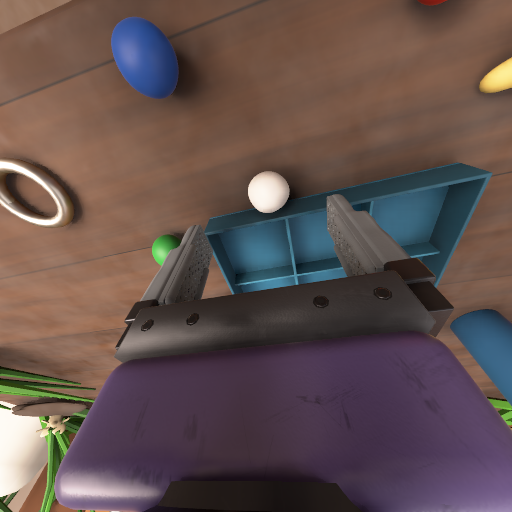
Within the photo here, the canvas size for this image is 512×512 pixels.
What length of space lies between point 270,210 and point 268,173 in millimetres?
28

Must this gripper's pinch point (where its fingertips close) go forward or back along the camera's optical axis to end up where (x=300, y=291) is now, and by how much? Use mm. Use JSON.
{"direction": "back", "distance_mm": 87}

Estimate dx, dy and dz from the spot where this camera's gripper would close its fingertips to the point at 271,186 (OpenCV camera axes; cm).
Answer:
(0.5, -2.9, -0.7)

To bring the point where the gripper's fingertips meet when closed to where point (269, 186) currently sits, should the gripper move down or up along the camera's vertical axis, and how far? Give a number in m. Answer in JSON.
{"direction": "up", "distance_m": 0.029}

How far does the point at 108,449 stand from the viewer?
0.043m

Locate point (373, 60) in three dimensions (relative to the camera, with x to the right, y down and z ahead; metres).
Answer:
(0.075, -0.126, 0.124)

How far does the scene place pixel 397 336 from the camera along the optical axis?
48 mm

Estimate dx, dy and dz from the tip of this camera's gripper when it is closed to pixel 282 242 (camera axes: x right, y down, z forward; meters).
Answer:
(0.022, 0.008, 0.057)

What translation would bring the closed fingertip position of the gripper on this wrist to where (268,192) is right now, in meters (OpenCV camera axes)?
(0.003, -0.025, -0.006)

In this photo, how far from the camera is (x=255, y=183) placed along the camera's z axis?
0.150 m

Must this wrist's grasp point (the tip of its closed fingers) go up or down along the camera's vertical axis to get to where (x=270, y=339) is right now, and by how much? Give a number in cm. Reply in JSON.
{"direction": "down", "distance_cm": 4.7}

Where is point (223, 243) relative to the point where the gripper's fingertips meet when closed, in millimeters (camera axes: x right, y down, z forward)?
(-42, 9, 59)

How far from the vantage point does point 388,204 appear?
0.592 feet

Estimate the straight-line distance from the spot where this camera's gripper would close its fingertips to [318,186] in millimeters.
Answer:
68

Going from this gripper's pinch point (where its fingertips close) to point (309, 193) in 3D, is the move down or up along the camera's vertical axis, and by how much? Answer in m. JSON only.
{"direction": "up", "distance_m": 0.035}

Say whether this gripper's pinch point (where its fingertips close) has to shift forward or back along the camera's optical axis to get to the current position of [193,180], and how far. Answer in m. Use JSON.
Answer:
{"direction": "forward", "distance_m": 0.022}

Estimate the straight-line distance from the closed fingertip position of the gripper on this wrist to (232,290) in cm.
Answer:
9.6

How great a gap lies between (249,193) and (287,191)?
1.21 inches

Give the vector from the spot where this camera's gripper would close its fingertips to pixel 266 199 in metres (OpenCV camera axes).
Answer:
(0.002, -0.020, -0.003)

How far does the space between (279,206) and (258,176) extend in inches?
1.12
